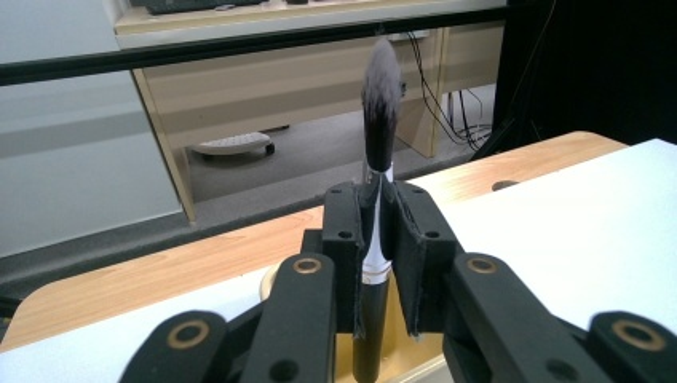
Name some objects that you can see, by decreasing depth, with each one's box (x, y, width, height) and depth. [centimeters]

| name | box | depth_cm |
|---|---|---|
| wooden desk | [115, 0, 388, 220] | 124.4 |
| wooden desk | [0, 132, 624, 219] | 32.2 |

